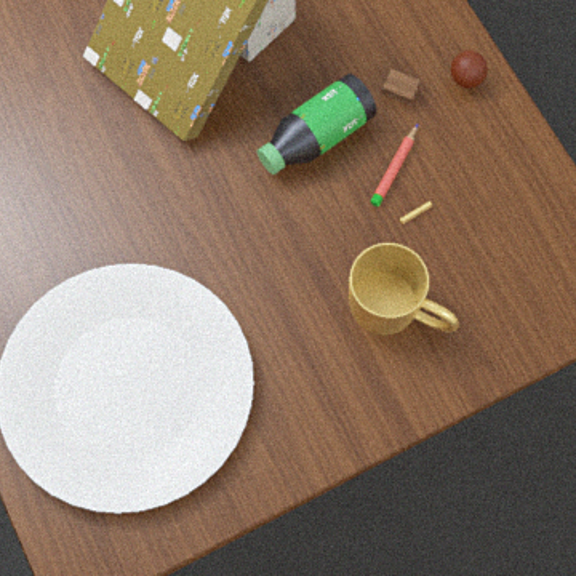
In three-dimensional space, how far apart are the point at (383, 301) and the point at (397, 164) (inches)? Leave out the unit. 6
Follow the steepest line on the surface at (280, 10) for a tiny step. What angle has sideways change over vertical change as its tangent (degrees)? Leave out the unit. 0
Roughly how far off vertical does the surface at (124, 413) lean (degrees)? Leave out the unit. 90
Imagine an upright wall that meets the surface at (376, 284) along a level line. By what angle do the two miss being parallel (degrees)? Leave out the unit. 89
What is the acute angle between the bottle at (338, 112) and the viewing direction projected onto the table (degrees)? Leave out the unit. 51
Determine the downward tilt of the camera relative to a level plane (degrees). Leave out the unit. 70
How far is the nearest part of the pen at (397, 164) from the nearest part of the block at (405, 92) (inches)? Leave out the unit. 1
